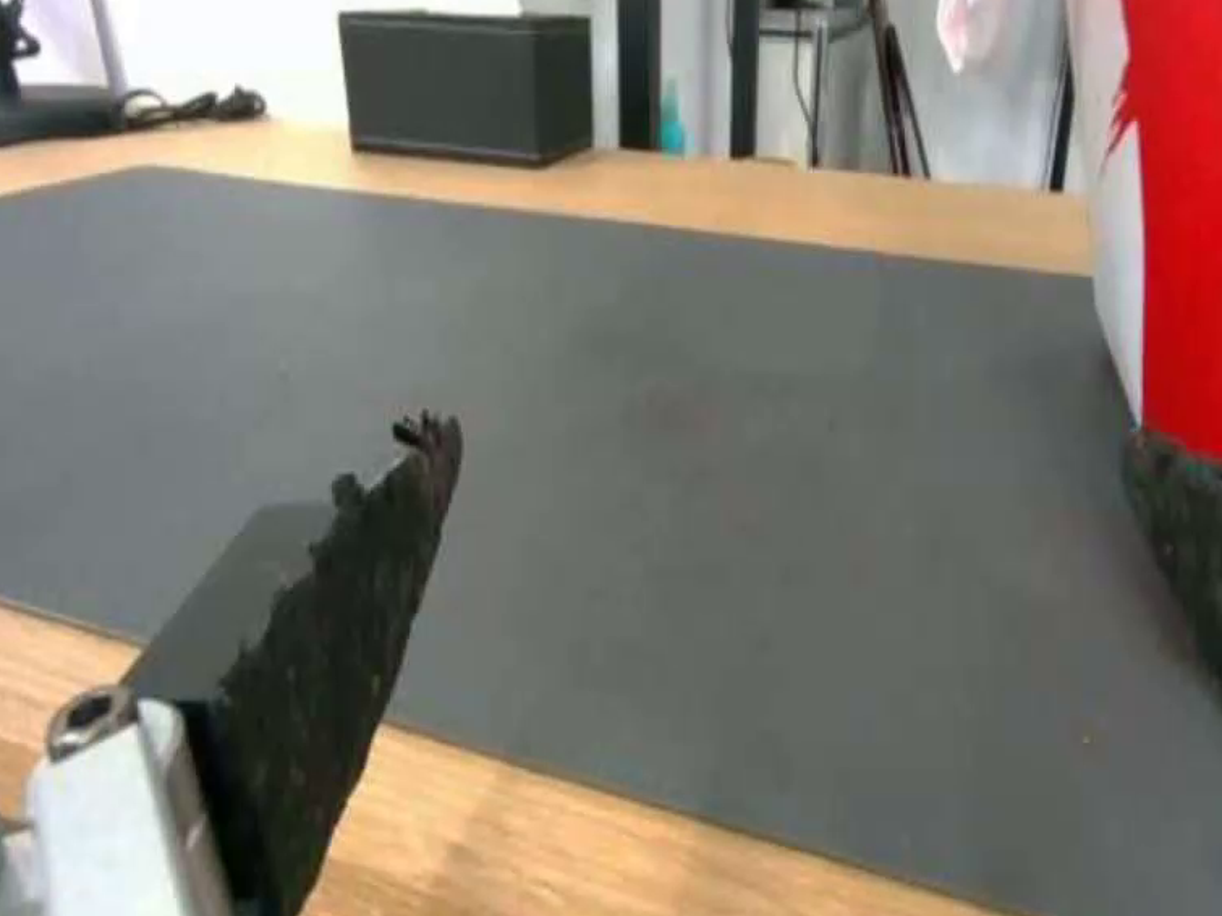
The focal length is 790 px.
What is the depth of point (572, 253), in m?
0.538
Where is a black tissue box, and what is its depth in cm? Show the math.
Location: (447, 86)
Edge pixels: (345, 84), (590, 92)
Apparent span = √((590 − 345)² + (92 − 84)²) = 245 px
Physical span ≈ 23.1 cm
Distance = focal length × physical span / apparent span = 790 × 23.1 / 245 = 74.5 cm
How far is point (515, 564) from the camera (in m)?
0.278
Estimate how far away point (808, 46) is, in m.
1.829
